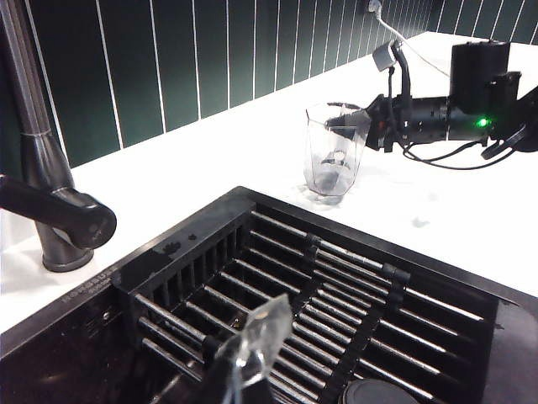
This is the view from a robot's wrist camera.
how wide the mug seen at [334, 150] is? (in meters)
roughly 0.071 m
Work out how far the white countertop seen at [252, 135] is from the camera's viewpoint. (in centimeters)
74.5 cm.
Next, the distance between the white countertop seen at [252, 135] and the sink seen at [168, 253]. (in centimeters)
roughly 38.7 cm
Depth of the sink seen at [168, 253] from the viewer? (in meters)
Its depth is about 0.414 m.
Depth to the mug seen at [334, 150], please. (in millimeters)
Close to 465 mm.
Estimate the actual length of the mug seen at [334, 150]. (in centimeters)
It measures roughly 12.2 cm.
